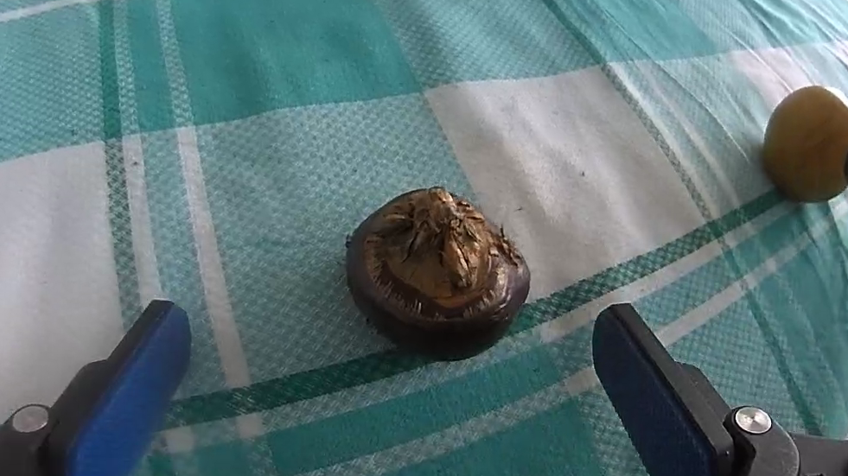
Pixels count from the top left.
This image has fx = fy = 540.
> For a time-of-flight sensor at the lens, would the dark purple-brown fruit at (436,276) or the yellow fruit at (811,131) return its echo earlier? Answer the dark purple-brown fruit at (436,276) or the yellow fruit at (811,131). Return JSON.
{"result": "the dark purple-brown fruit"}
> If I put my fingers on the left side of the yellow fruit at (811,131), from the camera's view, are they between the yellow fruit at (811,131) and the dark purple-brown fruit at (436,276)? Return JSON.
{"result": "yes"}
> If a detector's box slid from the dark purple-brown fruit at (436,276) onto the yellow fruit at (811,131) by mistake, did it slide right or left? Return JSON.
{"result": "right"}
